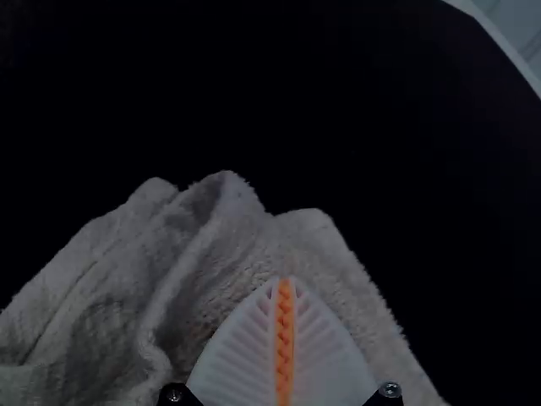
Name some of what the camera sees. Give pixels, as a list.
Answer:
- bunched cream towel [246,241]

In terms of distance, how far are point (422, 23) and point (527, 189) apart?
0.24m

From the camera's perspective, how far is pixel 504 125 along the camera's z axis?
42.2cm

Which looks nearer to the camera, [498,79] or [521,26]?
[498,79]

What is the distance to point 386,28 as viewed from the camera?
398 millimetres

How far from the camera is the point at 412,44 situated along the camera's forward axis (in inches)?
16.04

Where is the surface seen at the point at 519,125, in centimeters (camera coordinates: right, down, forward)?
(27.7, -9.8, 45.7)

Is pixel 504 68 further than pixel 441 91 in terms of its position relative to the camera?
Yes

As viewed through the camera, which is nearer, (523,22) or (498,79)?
(498,79)

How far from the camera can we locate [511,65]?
629mm

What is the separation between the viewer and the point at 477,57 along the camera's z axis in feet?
1.71

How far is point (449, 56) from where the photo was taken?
453 millimetres

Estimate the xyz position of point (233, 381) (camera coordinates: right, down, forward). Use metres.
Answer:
(-0.011, 0.042, 0.109)

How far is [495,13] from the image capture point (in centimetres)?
88.9

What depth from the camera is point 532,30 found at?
82.2cm

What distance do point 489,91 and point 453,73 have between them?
0.07m

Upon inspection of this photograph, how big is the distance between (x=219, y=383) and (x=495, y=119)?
0.41 m

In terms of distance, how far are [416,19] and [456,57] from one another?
0.204 feet
